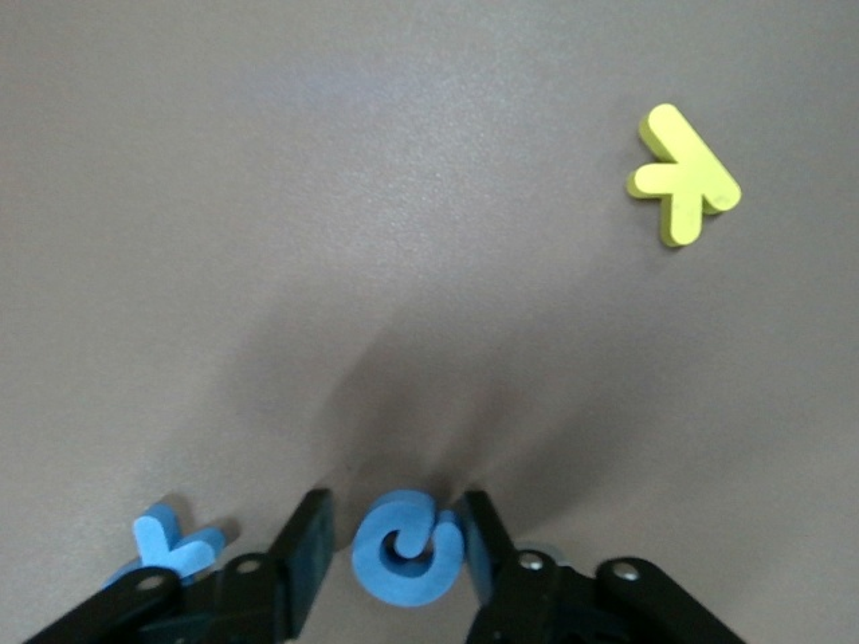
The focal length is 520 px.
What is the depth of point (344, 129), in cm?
14.1
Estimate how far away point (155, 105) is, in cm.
14.1
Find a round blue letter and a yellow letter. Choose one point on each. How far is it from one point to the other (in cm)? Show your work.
Round blue letter: pixel (401, 550), depth ≈ 14.4 cm
Yellow letter: pixel (682, 189), depth ≈ 13.5 cm
Difference across the image ≈ 12.3 cm
Depth difference = 14.4 − 13.5 = 0.9 cm
Total distance = √(difference across the image² + depth difference²) = √(12.3² + 0.9²) = 12.3 cm
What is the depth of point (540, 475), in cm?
15.1
